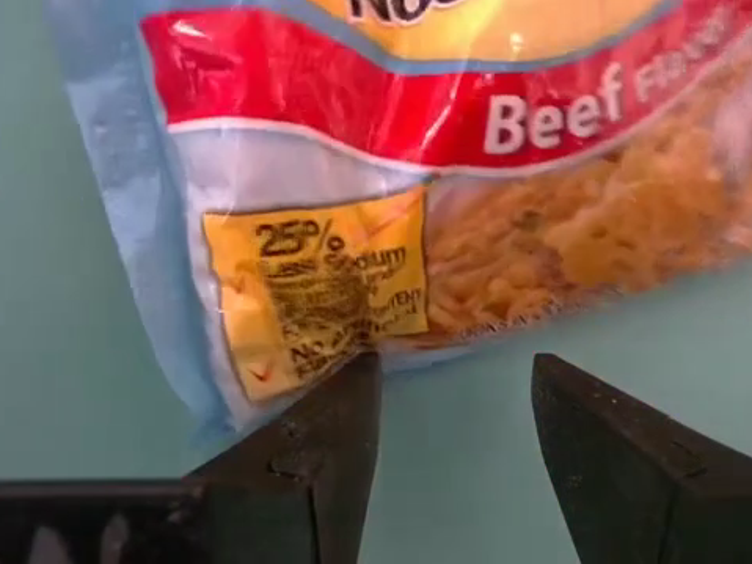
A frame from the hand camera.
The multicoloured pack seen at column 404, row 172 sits 4.5 cm from the gripper's fingertips.
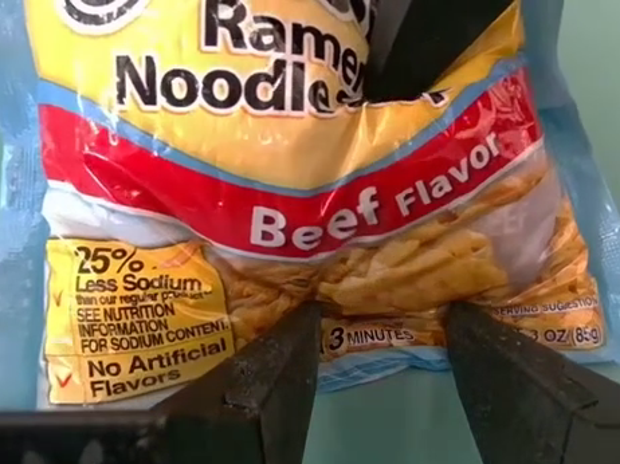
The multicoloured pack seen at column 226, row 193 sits 5.2 cm from the gripper's fingertips.
